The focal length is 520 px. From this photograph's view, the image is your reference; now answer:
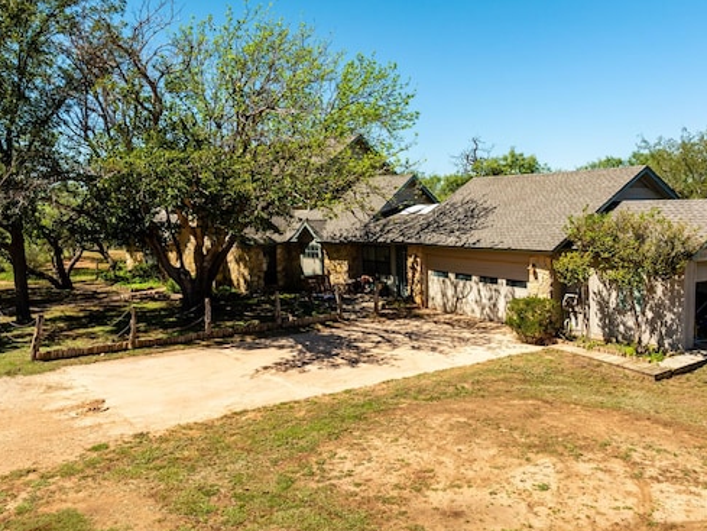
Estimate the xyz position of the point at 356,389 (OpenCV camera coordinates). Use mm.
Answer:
(63, 2973, 12435)

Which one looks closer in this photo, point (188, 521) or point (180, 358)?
point (188, 521)

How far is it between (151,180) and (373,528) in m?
12.4

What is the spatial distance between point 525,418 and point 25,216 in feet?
58.9

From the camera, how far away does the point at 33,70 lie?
18385 mm

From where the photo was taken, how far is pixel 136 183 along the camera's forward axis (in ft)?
51.8

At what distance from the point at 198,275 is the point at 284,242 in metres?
7.88

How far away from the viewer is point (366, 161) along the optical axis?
58.8ft

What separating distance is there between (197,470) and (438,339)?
11037mm

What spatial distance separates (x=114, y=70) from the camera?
1754cm

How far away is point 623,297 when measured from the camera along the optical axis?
1641 cm

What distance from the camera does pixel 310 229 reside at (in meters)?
27.7

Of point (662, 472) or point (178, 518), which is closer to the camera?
point (178, 518)

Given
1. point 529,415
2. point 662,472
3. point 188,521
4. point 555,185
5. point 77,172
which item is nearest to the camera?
point 188,521

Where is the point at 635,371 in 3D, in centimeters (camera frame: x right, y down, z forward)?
(736, 277, 1384)

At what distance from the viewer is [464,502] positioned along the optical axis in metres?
7.09

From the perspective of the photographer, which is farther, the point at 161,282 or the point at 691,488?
the point at 161,282

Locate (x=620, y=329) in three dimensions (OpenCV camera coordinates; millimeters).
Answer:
(8322, 1990, 16503)

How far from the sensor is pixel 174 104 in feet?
57.6

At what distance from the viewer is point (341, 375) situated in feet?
45.0

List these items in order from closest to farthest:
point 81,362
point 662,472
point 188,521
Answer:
1. point 188,521
2. point 662,472
3. point 81,362

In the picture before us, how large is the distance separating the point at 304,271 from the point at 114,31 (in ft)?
51.2

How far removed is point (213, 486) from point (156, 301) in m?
20.6
